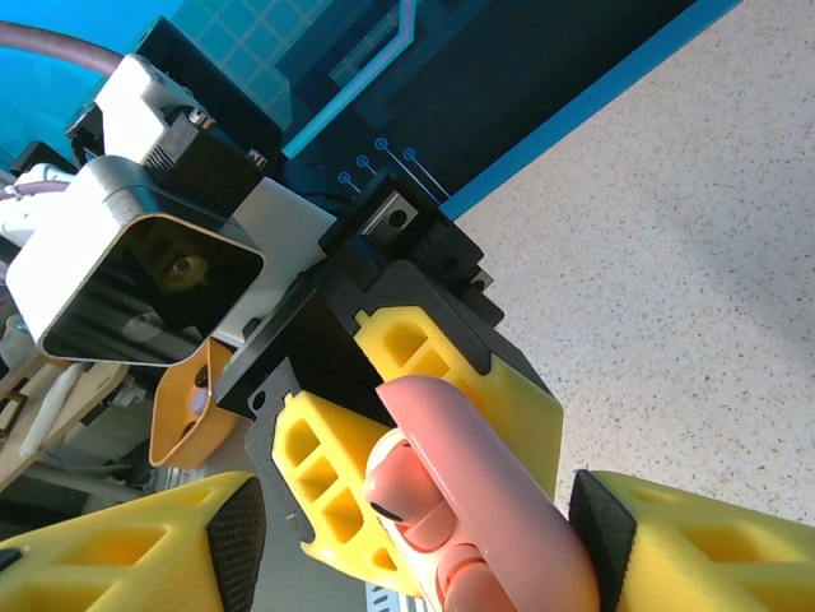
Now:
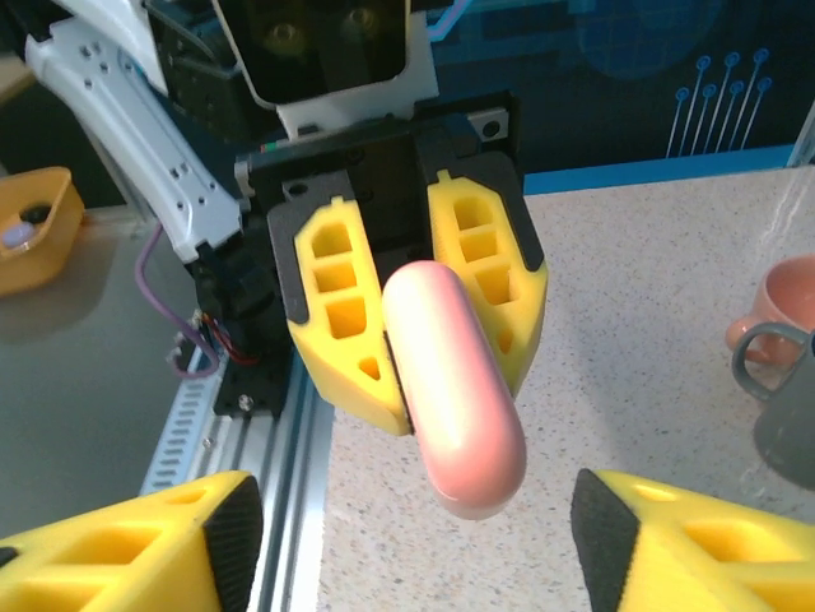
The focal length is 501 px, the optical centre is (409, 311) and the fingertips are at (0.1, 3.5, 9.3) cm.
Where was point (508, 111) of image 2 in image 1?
[401, 193]
